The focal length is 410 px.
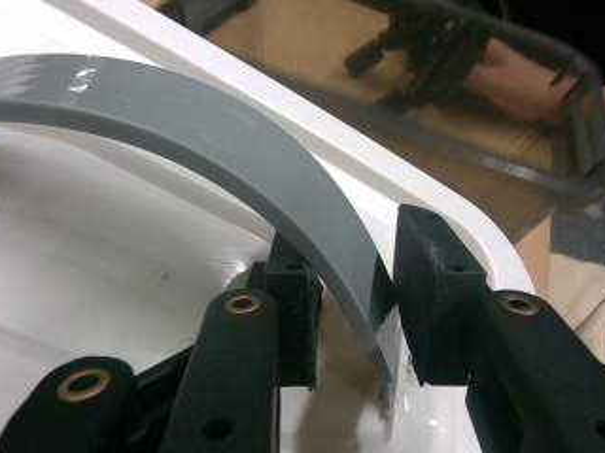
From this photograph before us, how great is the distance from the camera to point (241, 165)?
7.4 cm

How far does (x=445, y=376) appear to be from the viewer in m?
0.081

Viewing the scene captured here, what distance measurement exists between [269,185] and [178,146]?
0.055ft

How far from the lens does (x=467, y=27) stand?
1.115 ft

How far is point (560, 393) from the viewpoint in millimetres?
51

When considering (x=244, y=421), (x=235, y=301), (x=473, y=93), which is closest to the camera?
(x=244, y=421)

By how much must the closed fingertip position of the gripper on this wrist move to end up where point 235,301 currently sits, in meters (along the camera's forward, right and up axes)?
(-0.041, -0.026, -0.005)

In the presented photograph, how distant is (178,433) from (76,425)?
0.50 inches

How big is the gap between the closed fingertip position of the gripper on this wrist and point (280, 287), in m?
0.041

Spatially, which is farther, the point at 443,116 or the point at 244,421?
the point at 443,116

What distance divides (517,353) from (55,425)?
0.202 ft

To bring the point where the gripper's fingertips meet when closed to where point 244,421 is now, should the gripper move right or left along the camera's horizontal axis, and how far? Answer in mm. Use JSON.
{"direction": "left", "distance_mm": 21}

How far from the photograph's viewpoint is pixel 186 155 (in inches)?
2.77

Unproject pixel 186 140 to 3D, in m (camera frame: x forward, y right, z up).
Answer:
(0.071, -0.020, 0.015)

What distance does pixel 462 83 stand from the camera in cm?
36.0

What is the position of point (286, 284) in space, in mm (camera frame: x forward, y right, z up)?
(76, -3, -11)

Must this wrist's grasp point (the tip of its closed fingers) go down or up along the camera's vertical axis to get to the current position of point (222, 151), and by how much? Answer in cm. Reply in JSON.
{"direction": "up", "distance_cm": 2.1}

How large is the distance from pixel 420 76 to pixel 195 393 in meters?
0.383

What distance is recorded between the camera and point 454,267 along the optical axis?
7.6 cm

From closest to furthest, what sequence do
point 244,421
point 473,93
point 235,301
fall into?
point 244,421
point 235,301
point 473,93

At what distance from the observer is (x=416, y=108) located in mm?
387

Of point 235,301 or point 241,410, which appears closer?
point 241,410

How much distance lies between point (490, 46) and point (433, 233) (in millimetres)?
320

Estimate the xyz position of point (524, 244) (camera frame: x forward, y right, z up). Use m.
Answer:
(0.313, 0.174, -0.014)

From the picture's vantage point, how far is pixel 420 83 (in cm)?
37.9
